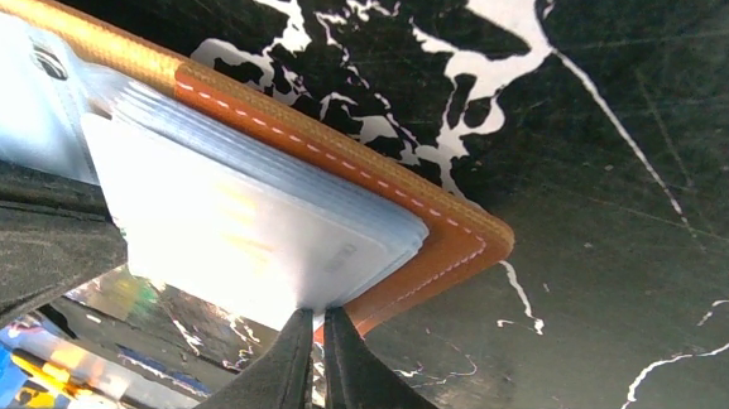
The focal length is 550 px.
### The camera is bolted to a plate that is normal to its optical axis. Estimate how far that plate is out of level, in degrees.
58 degrees.

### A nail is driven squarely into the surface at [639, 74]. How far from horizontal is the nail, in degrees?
90 degrees.

